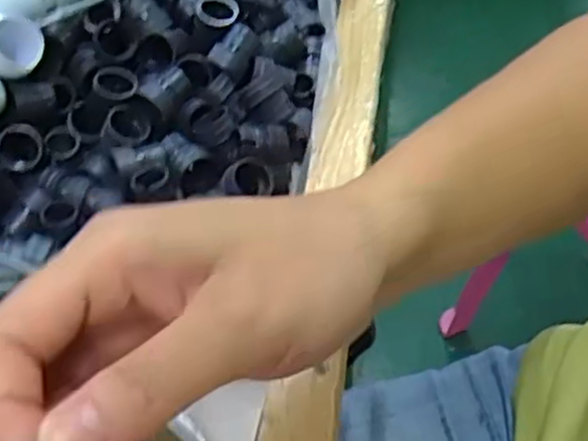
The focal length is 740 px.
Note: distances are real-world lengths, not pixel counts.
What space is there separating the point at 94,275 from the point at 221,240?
0.034 m

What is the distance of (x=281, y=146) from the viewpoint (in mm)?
351

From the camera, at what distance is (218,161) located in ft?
1.156

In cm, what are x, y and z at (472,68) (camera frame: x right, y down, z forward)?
(41.4, -34.8, 171.6)

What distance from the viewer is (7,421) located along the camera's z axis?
0.572ft

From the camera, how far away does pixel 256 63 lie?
382 millimetres

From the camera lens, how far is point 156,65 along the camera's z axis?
0.380 metres

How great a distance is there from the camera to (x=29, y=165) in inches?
14.40

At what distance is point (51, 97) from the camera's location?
368 mm

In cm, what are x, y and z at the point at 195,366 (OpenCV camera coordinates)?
(-2.4, 3.6, 17.9)

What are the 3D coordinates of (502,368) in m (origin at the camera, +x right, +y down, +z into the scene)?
(0.121, 0.085, 0.420)

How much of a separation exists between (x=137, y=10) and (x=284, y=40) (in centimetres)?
7.7

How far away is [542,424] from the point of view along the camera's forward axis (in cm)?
37.1

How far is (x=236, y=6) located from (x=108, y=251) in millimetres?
226

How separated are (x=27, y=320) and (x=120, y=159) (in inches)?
6.54

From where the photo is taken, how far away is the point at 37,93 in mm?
363
